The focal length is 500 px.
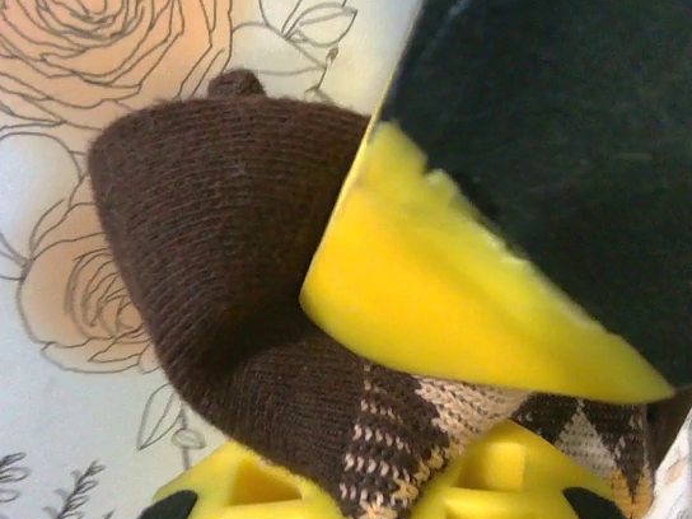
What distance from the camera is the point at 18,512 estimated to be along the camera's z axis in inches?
3.13

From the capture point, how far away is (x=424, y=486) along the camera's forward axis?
0.06 m

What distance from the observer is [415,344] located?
0.173 feet

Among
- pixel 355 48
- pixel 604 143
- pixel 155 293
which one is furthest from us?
pixel 355 48

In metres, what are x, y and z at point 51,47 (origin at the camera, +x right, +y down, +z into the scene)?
(-0.038, -0.027, 0.065)

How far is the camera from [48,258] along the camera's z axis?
72mm

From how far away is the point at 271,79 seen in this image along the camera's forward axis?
0.08 metres

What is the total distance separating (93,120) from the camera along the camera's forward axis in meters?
0.07

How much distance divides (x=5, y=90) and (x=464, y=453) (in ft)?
0.26

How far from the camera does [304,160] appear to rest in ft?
0.20

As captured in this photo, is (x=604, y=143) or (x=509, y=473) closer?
(x=604, y=143)

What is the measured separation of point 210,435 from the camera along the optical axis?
0.09 m

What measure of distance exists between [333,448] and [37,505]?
5.3cm

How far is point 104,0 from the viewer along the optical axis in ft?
0.22

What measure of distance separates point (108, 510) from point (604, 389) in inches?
3.23

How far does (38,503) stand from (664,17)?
100 mm

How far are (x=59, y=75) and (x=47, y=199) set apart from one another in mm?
17

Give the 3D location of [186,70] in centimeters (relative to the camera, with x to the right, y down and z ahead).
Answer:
(-2.3, -2.8, 7.3)

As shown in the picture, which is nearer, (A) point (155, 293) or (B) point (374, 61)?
(A) point (155, 293)

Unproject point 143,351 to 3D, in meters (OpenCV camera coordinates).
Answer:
(-0.033, 0.015, 0.082)

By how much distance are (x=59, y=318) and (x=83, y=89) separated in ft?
0.11

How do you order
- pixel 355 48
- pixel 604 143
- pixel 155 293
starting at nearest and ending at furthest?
pixel 604 143 < pixel 155 293 < pixel 355 48

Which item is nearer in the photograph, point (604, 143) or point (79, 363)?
point (604, 143)
